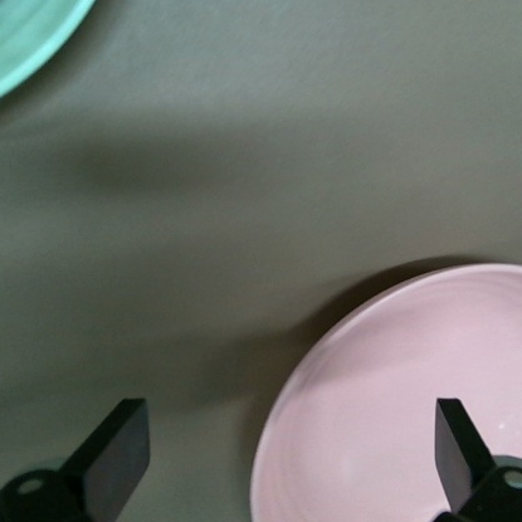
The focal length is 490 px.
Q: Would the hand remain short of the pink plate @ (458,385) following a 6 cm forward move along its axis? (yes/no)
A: yes
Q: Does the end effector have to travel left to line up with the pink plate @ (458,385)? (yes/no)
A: no
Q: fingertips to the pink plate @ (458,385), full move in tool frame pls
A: right by 8.1 cm, down by 2.9 cm, forward by 8.8 cm
